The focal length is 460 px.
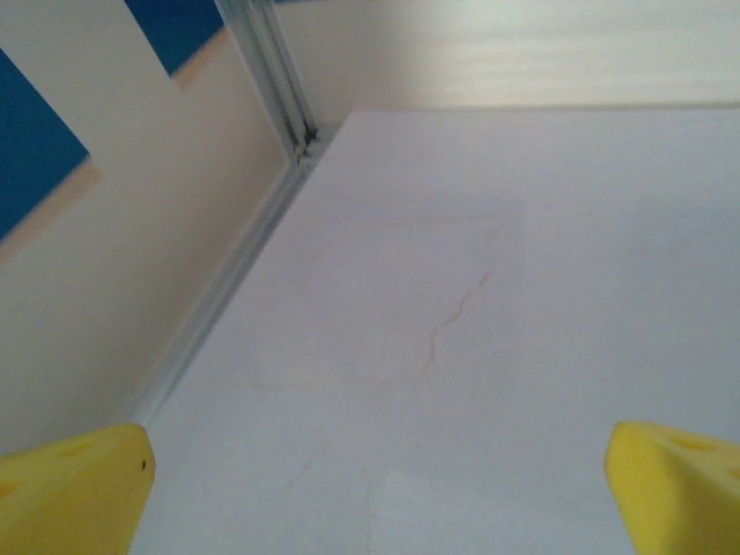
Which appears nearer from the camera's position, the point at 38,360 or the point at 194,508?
the point at 194,508

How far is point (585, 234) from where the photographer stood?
345mm

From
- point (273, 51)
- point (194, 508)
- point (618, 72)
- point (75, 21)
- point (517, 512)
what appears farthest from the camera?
point (273, 51)

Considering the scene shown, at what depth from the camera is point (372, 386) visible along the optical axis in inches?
12.04

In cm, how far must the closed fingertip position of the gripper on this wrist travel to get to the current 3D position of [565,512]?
19.4

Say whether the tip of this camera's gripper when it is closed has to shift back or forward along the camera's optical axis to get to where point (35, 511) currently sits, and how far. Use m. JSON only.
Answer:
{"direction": "back", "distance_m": 0.029}

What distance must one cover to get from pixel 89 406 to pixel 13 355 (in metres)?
0.077

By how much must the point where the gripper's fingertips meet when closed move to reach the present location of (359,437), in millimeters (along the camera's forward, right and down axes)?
(192, -9, 66)

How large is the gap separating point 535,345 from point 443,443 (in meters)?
0.089

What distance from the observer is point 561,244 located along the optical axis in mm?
344

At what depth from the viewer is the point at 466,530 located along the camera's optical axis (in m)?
0.240

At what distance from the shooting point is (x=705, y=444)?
0.078m

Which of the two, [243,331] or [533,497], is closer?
[533,497]

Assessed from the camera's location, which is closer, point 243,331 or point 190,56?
point 243,331

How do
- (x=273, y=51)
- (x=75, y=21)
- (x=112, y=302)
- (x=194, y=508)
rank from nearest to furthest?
(x=194, y=508)
(x=75, y=21)
(x=112, y=302)
(x=273, y=51)

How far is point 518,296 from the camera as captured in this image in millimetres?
324

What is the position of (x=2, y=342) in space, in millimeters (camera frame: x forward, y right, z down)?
(296, -242, 43)

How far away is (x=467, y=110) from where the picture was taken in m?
0.483

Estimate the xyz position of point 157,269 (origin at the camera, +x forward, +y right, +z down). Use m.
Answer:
(0.407, -0.191, -0.006)

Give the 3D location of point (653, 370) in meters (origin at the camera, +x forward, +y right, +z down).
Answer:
(0.269, 0.169, 0.056)

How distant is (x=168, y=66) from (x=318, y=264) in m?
0.219

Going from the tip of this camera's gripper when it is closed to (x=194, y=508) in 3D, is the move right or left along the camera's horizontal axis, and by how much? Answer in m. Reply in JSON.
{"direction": "left", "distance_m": 0.111}

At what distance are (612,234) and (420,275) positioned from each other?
0.147 meters

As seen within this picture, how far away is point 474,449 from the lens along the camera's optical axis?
0.869ft

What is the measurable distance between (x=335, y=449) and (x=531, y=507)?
0.117 m

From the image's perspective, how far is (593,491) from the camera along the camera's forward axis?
0.778 feet

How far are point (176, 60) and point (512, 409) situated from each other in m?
0.398
